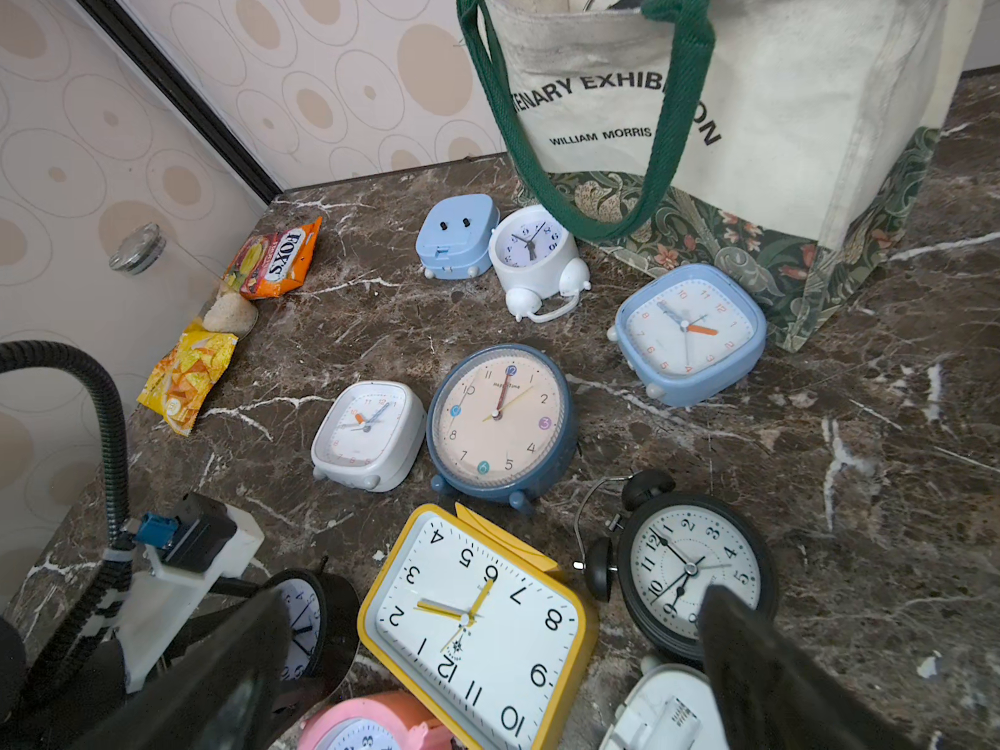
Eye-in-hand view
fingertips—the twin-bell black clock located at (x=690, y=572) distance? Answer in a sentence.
The distance separating the twin-bell black clock located at (x=690, y=572) from the fingertips is 7 inches.

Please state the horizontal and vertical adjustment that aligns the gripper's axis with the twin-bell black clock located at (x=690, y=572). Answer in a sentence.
In the gripper's own frame, pointing the fingers straight at the twin-bell black clock located at (x=690, y=572) calls for a shift of 4 inches to the right and 4 inches down.

